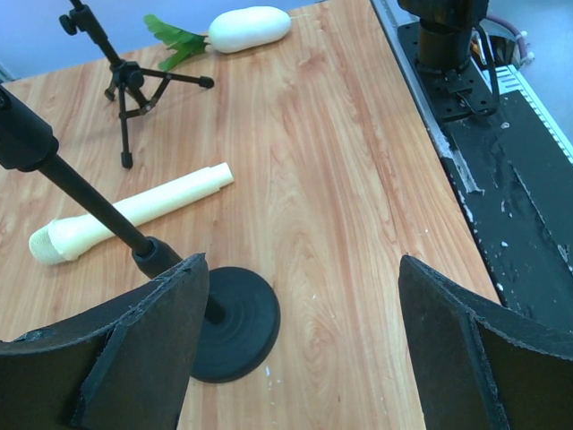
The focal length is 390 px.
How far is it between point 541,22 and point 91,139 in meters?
0.650

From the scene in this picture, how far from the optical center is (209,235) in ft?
1.430

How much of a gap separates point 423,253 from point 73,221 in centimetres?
37.4

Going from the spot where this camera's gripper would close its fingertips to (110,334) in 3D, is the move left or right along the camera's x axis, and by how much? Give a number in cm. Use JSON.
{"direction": "left", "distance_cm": 4.0}

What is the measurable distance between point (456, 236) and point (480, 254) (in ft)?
0.092

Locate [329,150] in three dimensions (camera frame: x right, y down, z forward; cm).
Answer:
(5.3, -7.7, 46.4)

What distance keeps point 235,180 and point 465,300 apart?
39.4cm

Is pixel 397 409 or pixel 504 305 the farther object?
pixel 504 305

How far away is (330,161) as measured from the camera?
17.90 inches

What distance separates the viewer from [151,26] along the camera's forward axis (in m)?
0.612

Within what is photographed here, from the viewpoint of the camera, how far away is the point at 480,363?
0.080m

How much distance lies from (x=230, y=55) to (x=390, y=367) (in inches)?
20.35

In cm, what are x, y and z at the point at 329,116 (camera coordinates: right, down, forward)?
(5.5, -12.7, 49.8)

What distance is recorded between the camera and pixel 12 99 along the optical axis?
6.49 inches

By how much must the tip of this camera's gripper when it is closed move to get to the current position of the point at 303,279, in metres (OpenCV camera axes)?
(0.010, 0.044, 0.231)

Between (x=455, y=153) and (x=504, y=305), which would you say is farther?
(x=455, y=153)

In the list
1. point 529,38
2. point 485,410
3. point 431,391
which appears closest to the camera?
point 485,410

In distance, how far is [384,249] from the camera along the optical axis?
37.7cm

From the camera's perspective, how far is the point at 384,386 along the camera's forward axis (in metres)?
0.311

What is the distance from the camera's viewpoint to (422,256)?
0.364 m

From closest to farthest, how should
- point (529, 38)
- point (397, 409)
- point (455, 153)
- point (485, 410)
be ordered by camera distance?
point (485, 410) → point (397, 409) → point (455, 153) → point (529, 38)

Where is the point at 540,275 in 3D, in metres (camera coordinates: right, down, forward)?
(0.223, 0.053, 0.326)

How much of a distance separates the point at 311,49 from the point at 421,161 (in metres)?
0.273

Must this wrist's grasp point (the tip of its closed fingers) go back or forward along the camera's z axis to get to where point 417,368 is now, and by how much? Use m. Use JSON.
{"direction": "back", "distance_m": 0.028}

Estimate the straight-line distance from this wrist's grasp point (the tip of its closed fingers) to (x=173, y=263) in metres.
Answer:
0.144

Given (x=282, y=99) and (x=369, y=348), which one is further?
(x=282, y=99)

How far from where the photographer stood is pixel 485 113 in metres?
0.430
